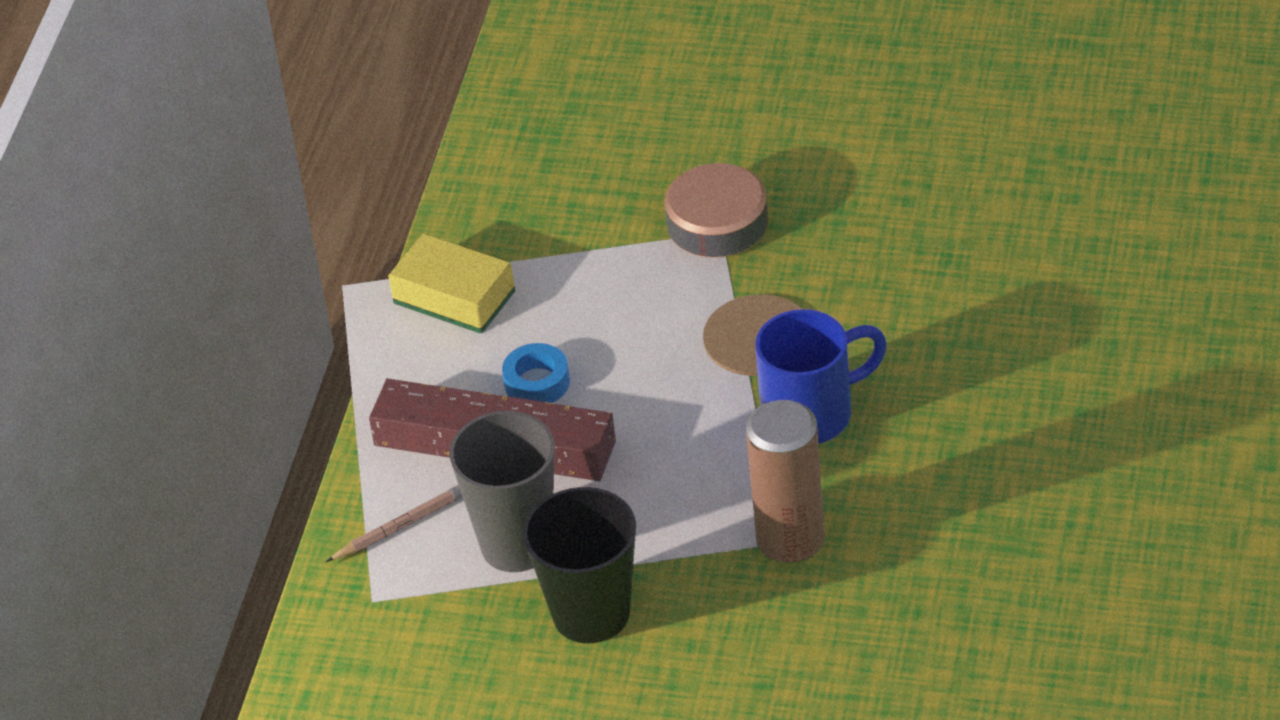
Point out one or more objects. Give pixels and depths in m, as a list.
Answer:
- box (451, 409): 3.081 m
- can (716, 210): 3.213 m

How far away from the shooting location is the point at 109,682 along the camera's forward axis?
3596 millimetres

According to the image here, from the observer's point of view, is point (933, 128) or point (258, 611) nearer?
point (933, 128)

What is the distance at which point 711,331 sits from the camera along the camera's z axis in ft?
10.37

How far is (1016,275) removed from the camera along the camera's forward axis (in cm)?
318.4

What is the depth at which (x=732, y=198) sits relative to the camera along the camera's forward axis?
322.2 cm

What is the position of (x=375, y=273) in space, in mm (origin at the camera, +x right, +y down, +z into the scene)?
(-292, -95, 4297)

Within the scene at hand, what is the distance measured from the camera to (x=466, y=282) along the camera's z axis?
3.18 m

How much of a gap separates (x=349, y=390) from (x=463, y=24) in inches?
23.38

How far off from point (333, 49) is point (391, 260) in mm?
368

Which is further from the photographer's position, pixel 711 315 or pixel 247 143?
pixel 247 143

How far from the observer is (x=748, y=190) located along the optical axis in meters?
3.23

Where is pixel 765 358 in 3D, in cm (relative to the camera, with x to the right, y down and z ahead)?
(9.9, -0.1, 307.3)

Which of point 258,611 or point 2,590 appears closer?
point 2,590

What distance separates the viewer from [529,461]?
9.824 feet

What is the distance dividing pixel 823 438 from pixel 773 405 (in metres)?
0.16

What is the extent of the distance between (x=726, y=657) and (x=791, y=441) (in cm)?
17.4

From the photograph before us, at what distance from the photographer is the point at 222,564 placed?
390.2cm
